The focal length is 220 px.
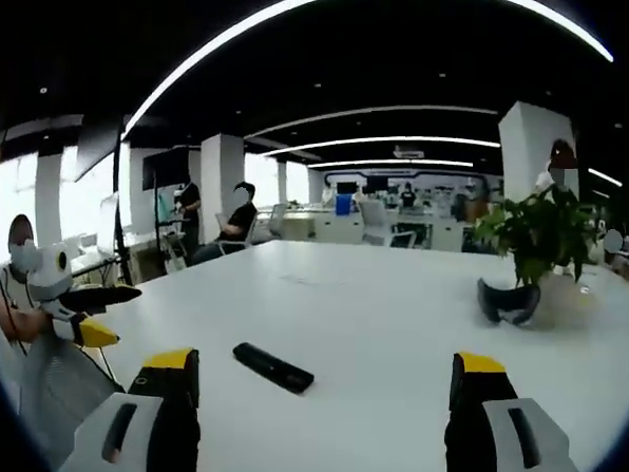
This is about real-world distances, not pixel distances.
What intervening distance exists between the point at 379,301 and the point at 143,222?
3.773 m

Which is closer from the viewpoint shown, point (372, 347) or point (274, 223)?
point (372, 347)

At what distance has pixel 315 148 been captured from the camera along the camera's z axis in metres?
4.795

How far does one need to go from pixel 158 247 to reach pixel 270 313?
65.10 inches

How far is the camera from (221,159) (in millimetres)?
3364

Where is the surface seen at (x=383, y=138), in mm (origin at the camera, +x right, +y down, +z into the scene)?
(1388, -1998, 4077)

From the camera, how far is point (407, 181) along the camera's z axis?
4665mm

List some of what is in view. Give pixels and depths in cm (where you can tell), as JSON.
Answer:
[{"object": "table", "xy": [405, 314], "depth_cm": 44.7}, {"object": "remote control", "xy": [272, 366], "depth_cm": 28.8}, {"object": "potted plant", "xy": [532, 245]}]

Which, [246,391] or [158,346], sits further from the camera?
[158,346]

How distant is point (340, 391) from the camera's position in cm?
25.1

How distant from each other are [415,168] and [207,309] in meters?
5.177

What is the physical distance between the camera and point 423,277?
0.655 m

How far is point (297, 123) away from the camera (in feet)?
11.490

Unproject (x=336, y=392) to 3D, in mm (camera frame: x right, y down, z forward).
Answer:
(28, 213, 249)

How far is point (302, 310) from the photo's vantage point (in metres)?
0.494

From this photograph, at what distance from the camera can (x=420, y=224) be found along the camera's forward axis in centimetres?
263.2

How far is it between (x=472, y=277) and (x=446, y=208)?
2.740m

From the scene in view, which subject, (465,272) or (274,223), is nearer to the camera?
(465,272)
